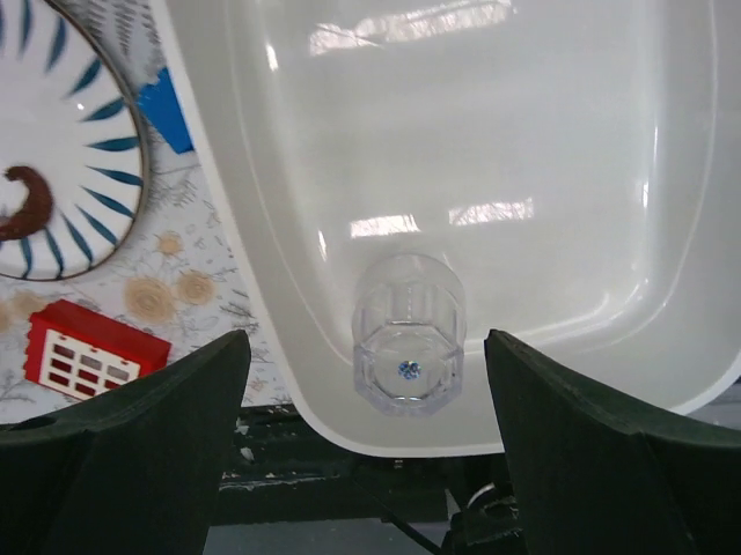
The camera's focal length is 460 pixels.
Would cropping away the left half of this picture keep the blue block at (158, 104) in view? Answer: no
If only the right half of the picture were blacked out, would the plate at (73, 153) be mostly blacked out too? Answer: no
